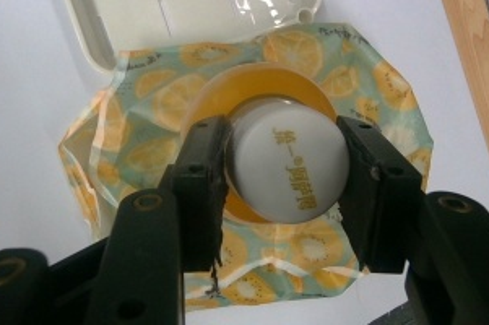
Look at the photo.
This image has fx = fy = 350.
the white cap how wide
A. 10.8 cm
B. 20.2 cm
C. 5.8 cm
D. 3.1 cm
D
